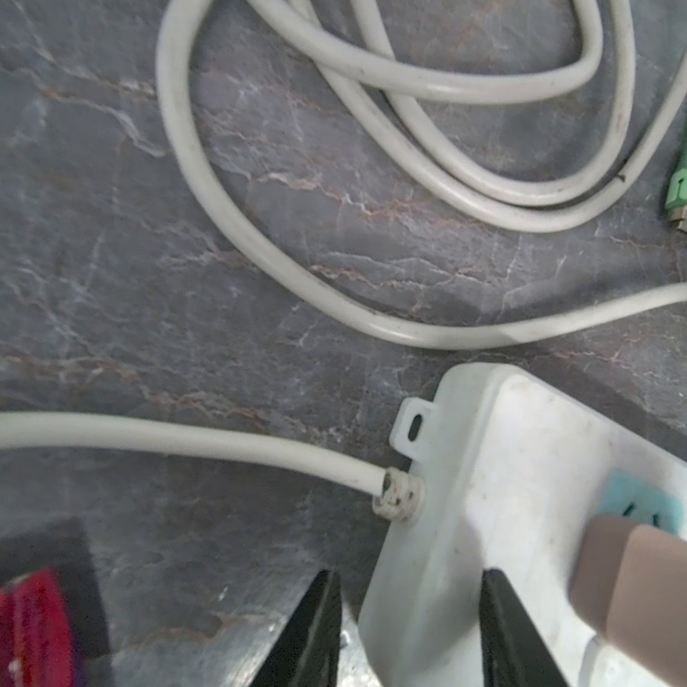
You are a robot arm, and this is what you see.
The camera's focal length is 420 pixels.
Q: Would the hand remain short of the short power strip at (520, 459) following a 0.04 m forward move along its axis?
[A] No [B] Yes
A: A
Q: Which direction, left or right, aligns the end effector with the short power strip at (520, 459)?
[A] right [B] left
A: A
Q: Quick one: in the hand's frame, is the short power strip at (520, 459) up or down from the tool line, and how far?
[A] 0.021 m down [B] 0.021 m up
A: B
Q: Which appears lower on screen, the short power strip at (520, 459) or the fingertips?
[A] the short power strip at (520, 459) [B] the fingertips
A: B
